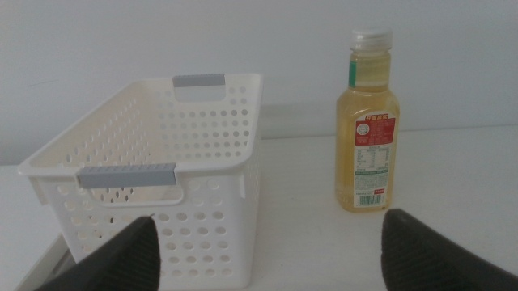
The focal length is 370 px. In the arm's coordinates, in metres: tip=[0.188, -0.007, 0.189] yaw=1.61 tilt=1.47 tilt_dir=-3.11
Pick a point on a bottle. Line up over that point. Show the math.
Bottle: pixel (367, 105)
Where the gripper would land: below the picture
Offset right in the picture: about 0.105 m
Offset up in the picture: about 0.251 m
Picture right, in the arm's axes = (cos(yaw), sin(yaw)) = (cos(1.61), sin(1.61)) = (-0.039, 0.999)
Picture up, in the arm's axes = (-sin(yaw), cos(yaw)) = (-0.999, -0.039)
Move = offset right * picture right + offset up * picture up = 0.105 * (-0.039, 0.999) + 0.251 * (-0.999, -0.039) = (-0.255, 0.095) m
Goal = tip + move = (0.188, -0.007) + (-0.255, 0.095) = (-0.067, 0.088) m
Length of the move = sqrt((-0.255)^2 + 0.095^2) = 0.272 m
Lined up before moving (within 0.02 m)? 0.272 >= 0.02, so no
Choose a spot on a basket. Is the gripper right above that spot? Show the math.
Basket: pixel (154, 158)
Where the gripper would land: below the picture
Offset right in the picture: about -0.160 m
Offset up in the picture: about 0.382 m
Picture right, in the arm's axes = (cos(yaw), sin(yaw)) = (cos(1.61), sin(1.61)) = (-0.039, 0.999)
Picture up, in the arm's axes = (-sin(yaw), cos(yaw)) = (-0.999, -0.039)
Move = offset right * picture right + offset up * picture up = -0.160 * (-0.039, 0.999) + 0.382 * (-0.999, -0.039) = (-0.375, -0.175) m
Goal = tip + move = (0.188, -0.007) + (-0.375, -0.175) = (-0.187, -0.182) m
Length of the move = sqrt((-0.375)^2 + (-0.175)^2) = 0.414 m
Lined up (within 0.02 m)? 0.414 >= 0.02, so no
